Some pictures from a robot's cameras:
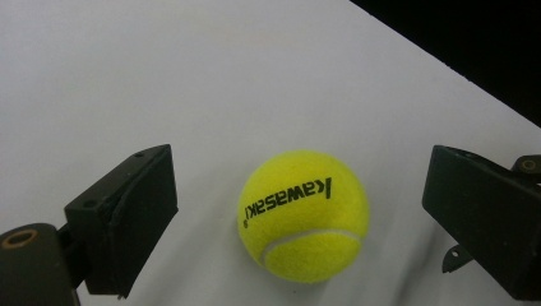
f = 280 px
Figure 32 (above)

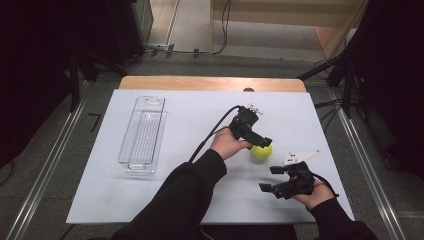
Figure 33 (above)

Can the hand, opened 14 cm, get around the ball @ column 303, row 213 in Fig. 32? Yes
